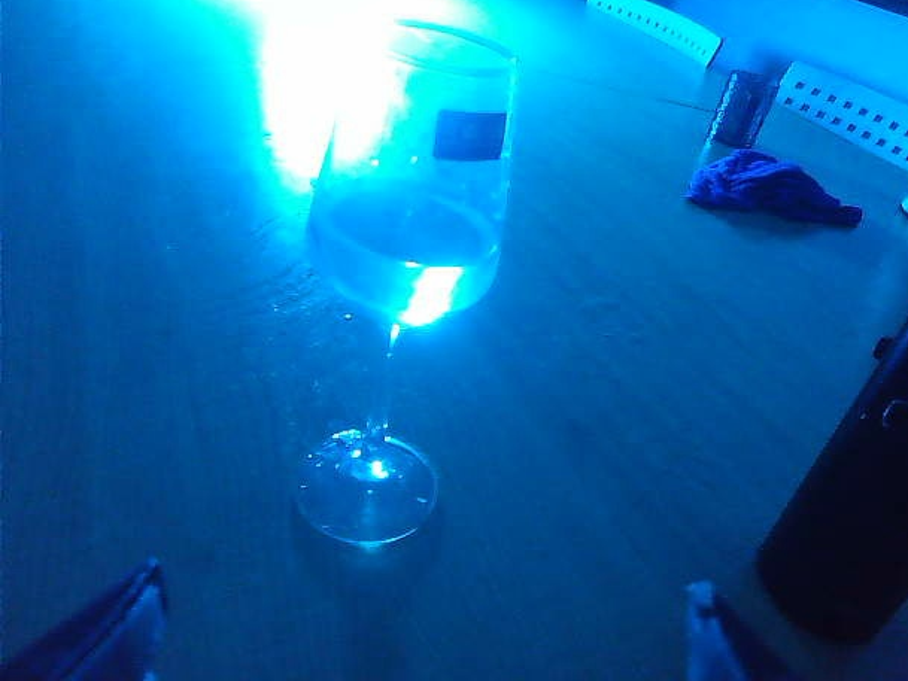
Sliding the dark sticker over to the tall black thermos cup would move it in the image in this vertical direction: down.
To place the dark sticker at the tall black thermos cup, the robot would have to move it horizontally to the right in the image.
